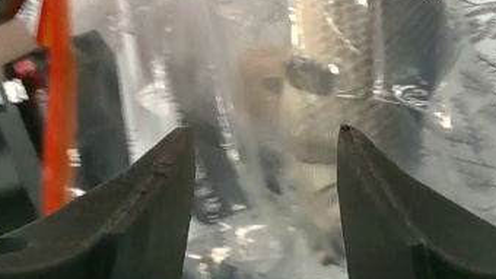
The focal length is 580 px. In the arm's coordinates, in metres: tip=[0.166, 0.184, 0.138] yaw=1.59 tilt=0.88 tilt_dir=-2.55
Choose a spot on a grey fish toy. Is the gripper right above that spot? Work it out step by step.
Grey fish toy: pixel (368, 38)
Where the gripper would land: (424, 72)
Gap right in the image ≈ -0.010 m
Gap up in the image ≈ 0.017 m
Image right, in the arm's axes = (cos(yaw), sin(yaw)) = (cos(1.59), sin(1.59)) = (-0.019, 1.000)
Image up, in the arm's axes = (-sin(yaw), cos(yaw)) = (-1.000, -0.019)
Move = gap right × image right + gap up × image up = -0.010 × (-0.019, 1.000) + 0.017 × (-1.000, -0.019) = (-0.017, -0.010) m
New position = tip + move = (0.166, 0.184) + (-0.017, -0.010) = (0.149, 0.174) m
Length of the move = √((-0.017)² + (-0.010)²) = 0.01972 m
Lined up (within 0.02 m)? 0.01972 < 0.02, so yes
